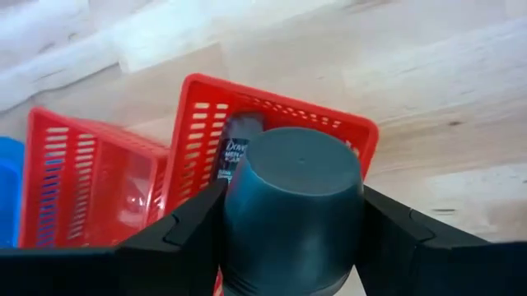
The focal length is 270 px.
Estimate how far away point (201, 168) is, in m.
0.200
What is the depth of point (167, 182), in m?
0.175
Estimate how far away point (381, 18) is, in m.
0.179
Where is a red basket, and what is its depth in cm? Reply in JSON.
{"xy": [94, 171], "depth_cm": 25.7}
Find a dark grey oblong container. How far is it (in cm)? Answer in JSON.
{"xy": [295, 200], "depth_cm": 6.9}
